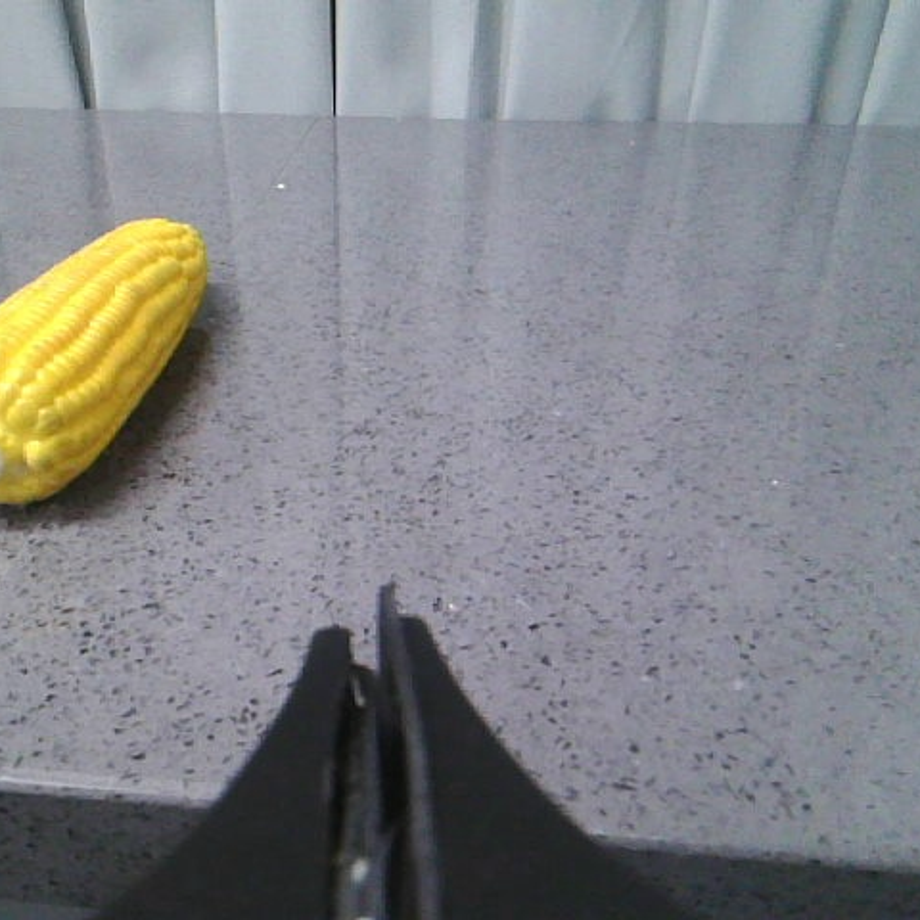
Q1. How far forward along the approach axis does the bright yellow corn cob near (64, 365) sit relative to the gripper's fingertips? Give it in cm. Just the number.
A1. 15.2

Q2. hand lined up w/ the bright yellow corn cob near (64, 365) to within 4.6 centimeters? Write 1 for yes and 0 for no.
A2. 0

